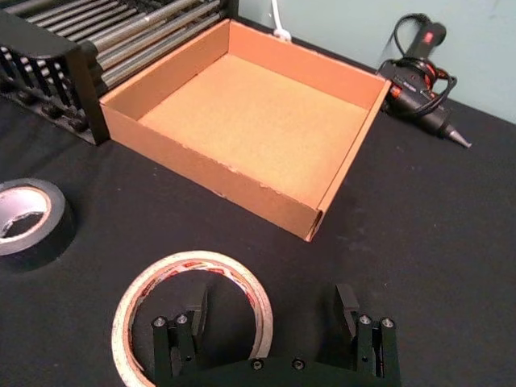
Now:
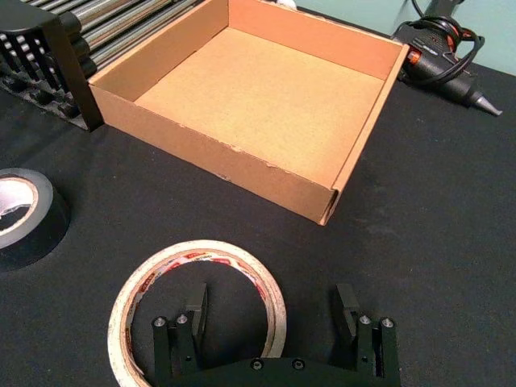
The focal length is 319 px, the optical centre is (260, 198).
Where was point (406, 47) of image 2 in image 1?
[388, 82]
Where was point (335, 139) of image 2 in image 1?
[322, 163]
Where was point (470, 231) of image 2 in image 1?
[438, 251]
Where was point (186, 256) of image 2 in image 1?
[184, 265]
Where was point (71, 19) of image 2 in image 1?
[90, 48]
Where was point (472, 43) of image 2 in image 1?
[446, 83]
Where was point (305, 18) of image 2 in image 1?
[299, 51]
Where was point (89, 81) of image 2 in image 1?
[101, 100]
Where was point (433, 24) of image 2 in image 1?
[412, 64]
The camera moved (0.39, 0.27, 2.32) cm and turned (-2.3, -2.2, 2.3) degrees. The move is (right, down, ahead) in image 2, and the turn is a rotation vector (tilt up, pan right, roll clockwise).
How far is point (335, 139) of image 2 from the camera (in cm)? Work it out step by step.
Match in image 1: (322, 163)
Lens distortion: small
Without the rotation = (322, 163) rotated by (2.3, 2.2, -2.3) degrees = (333, 147)
Shift in y = 147 - 139 = 8 px, too small to triangulate
Depth by eye ≈ 26.5 cm
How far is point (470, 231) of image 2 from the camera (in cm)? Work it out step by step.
Match in image 1: (438, 251)
Lens distortion: small
Without the rotation = (438, 251) rotated by (2.3, 2.2, -2.3) degrees = (455, 231)
Shift in x = 455 - 470 = -15 px
Pixels from centre = 455 - 260 = 195 px
Depth = (focal length * move right - pixels from centre * move ahead) / shift = (319 * 0.39 - 195 * 2.32) / (-15) = (124.41 - 452.4) / (-15) = -327.99 / (-15) = 21.9 cm
